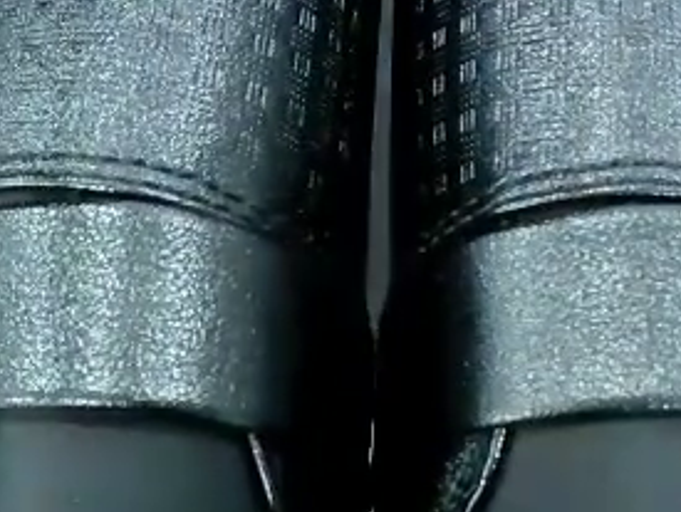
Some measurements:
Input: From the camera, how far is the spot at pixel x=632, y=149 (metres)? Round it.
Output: 0.09
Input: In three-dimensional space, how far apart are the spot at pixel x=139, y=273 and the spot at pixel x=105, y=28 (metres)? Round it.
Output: 0.03
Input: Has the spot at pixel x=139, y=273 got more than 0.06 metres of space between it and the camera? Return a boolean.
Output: true
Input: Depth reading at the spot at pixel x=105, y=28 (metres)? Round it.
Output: 0.10
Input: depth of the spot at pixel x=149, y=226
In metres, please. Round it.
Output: 0.09
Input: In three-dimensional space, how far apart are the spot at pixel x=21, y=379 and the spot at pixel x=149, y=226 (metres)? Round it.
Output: 0.02
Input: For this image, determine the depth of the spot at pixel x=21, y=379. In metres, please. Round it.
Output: 0.09
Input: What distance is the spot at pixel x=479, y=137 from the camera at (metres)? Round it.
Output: 0.10
